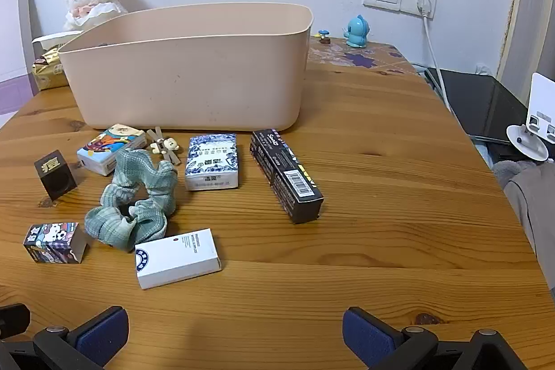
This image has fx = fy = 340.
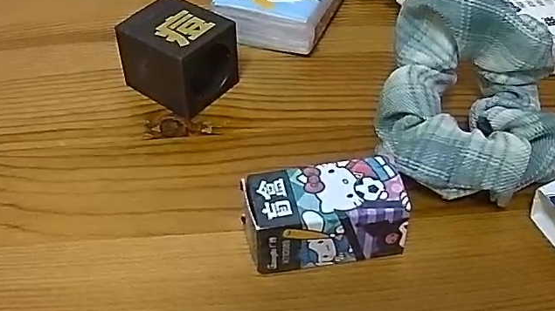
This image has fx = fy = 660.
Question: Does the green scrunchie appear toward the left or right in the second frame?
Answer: right

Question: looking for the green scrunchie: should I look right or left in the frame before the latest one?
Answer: left

